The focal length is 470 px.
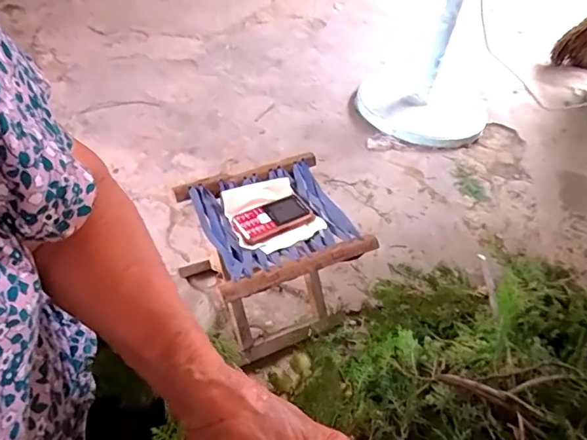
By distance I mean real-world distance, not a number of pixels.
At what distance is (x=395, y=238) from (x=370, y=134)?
37.6cm

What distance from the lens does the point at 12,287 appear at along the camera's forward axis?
23.9 centimetres

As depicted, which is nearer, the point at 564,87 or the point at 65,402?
the point at 65,402

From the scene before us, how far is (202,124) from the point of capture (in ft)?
4.007

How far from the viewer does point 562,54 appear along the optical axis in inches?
66.00

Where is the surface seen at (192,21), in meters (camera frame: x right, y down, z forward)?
(-0.360, -0.709, 1.650)

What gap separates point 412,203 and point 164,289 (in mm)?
932

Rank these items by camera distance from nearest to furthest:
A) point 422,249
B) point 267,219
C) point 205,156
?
point 267,219 < point 422,249 < point 205,156

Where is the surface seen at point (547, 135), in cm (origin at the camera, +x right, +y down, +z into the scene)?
(74.8, -25.1, 141.2)

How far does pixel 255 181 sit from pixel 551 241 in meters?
0.736

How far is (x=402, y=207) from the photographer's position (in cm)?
112.1

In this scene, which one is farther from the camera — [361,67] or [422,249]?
[361,67]

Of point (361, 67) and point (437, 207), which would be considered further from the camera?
point (361, 67)

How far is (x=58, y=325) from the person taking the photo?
34.9 centimetres

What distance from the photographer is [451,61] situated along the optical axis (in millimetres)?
1430

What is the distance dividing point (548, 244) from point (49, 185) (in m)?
1.103

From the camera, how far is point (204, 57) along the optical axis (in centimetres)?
143.0

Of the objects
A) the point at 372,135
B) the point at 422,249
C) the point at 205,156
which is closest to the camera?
the point at 422,249

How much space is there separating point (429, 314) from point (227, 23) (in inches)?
49.47

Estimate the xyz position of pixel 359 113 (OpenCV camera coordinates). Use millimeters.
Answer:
(188, -306, 1346)

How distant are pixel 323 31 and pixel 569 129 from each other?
90.1 centimetres

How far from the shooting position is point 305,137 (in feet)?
4.162

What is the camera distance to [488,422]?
1.766 feet
